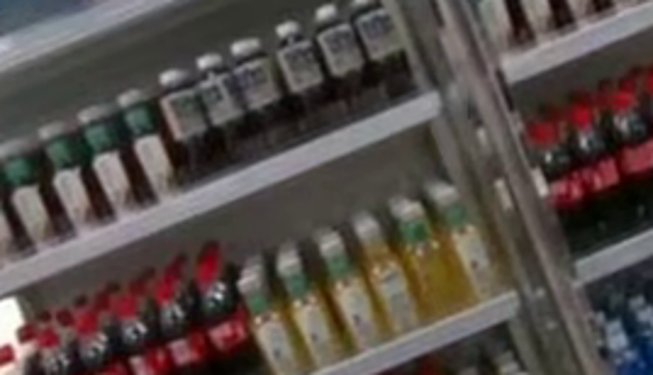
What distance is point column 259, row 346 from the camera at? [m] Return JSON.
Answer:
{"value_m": 1.35}
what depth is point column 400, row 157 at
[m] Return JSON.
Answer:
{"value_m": 1.63}
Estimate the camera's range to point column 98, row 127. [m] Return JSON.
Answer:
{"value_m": 1.34}
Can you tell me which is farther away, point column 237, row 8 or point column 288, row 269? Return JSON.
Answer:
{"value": "point column 237, row 8"}
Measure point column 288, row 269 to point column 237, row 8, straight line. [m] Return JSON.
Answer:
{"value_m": 0.54}
